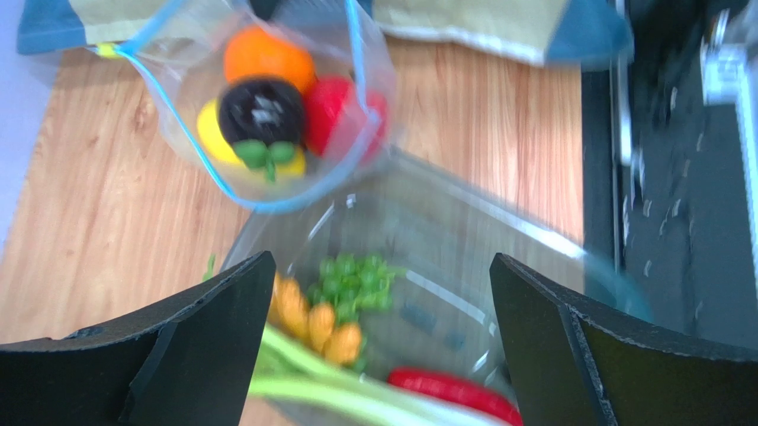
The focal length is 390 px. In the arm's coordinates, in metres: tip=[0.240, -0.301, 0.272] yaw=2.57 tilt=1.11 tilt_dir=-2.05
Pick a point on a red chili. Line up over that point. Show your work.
Red chili: at (443, 386)
Where the gripper would land: (431, 290)
Offset right in the picture ≈ 0.012 m
Offset up in the picture ≈ -0.089 m
Picture right, in the arm's axes = (cos(yaw), sin(yaw)) = (cos(2.57), sin(2.57)) = (-0.841, 0.541)
Picture up, in the arm's axes = (-sin(yaw), cos(yaw)) = (-0.541, -0.841)
Move = offset right × picture right + offset up × picture up = 0.012 × (-0.841, 0.541) + (-0.089) × (-0.541, -0.841) = (0.038, 0.081) m
Goal = tip + move = (0.240, -0.301) + (0.038, 0.081) = (0.278, -0.220) m
Distance to move = √(0.038² + 0.081²) = 0.089 m
Already lined up (within 0.02 m)? 0.089 ≥ 0.02, so no
